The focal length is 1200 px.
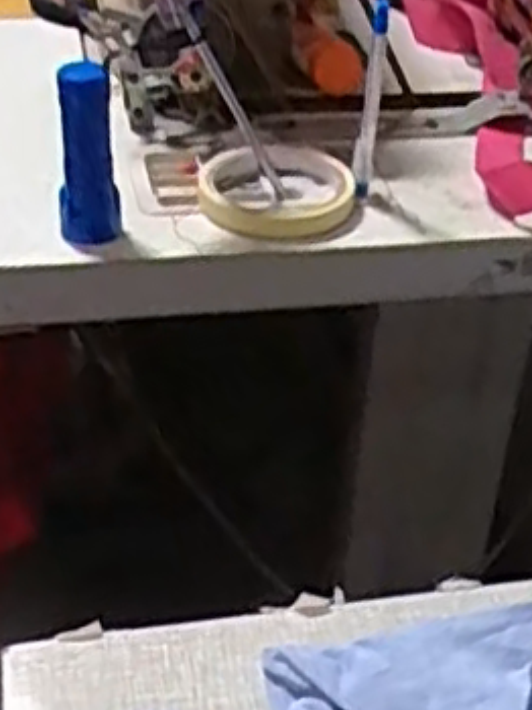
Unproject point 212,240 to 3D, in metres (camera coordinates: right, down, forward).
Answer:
(-0.030, -0.065, 0.681)

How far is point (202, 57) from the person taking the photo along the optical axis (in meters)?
0.748

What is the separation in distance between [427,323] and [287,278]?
7.16 inches

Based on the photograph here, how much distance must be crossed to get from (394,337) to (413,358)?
0.086ft

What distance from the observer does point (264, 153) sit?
0.760m

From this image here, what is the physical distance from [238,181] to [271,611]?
0.345 meters

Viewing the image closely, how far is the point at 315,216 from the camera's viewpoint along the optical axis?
698mm

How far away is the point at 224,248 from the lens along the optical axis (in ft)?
2.209

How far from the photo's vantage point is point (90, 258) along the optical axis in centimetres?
65.8

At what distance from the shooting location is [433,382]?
879mm

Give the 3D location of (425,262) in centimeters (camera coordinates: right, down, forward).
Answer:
(9.4, -5.4, 70.2)

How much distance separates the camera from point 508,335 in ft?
2.792

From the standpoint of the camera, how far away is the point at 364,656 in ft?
1.399

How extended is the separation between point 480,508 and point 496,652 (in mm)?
557

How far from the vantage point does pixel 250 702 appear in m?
0.422

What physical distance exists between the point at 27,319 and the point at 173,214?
106mm

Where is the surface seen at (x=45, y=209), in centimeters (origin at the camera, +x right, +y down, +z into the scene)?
(-15.3, -10.1, 84.3)
